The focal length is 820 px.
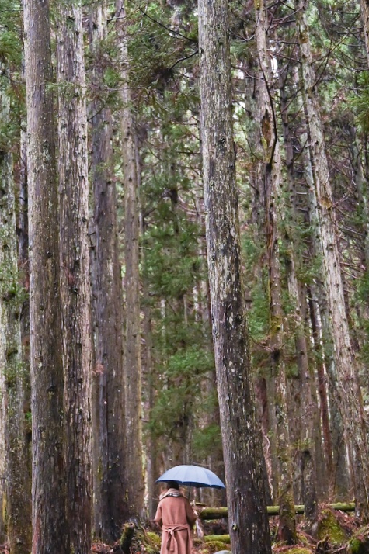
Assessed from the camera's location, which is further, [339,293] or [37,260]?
[339,293]

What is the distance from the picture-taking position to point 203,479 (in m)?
13.6

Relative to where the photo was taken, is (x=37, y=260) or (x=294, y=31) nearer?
(x=37, y=260)

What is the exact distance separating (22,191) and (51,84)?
10148mm

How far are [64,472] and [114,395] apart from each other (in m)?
10.2

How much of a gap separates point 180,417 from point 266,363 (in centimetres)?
892

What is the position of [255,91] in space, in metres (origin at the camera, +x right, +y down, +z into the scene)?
(1.71, -4.53, 20.05)

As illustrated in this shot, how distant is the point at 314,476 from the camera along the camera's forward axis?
18063 millimetres

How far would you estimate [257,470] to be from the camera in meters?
6.37

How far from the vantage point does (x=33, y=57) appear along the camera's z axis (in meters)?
8.49

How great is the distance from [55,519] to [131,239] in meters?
13.9

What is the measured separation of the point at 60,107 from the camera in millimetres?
12163

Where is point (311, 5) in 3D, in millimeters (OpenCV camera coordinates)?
(3261, -6980, 21149)

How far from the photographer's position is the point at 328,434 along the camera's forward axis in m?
22.6

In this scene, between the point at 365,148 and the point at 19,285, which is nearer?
the point at 19,285

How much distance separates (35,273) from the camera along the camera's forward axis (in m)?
8.28

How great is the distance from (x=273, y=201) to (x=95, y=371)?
21.3ft

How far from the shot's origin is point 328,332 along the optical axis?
26.8 meters

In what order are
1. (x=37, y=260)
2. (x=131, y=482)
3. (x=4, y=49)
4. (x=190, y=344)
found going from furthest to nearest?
1. (x=190, y=344)
2. (x=131, y=482)
3. (x=4, y=49)
4. (x=37, y=260)

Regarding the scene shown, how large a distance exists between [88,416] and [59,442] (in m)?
4.39

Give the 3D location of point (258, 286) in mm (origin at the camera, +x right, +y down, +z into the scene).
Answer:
(2257, 296, 25330)

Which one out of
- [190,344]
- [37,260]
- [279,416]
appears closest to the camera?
[37,260]

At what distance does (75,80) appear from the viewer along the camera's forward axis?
12.9 m
